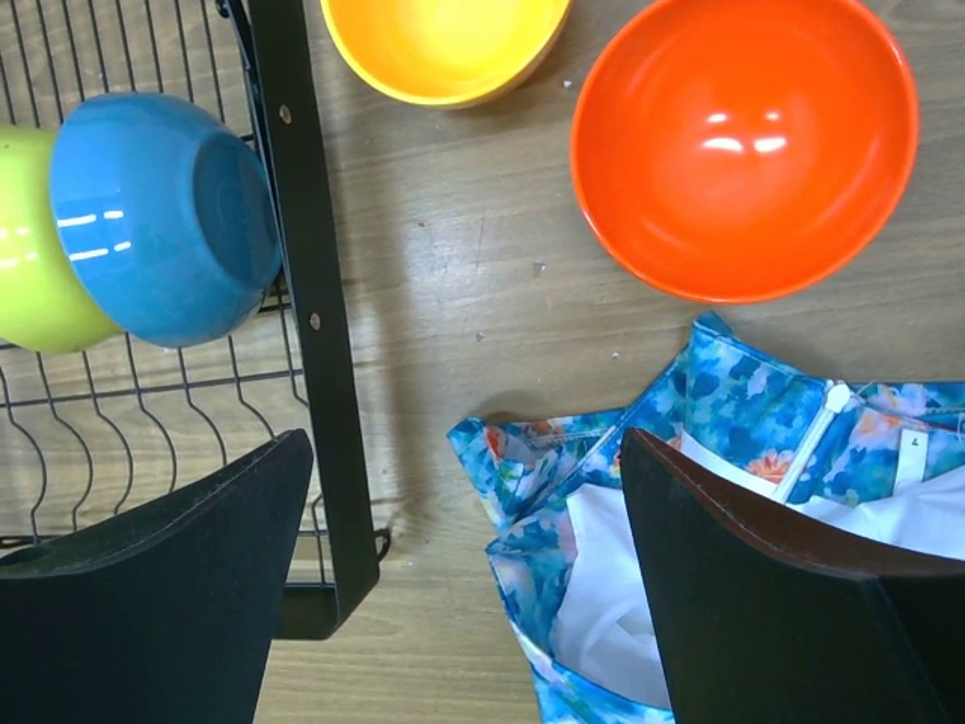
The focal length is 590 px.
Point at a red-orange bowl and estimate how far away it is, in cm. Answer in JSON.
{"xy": [747, 144], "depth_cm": 22.4}
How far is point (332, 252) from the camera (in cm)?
29.9
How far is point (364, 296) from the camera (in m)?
0.33
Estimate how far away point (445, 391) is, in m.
0.33
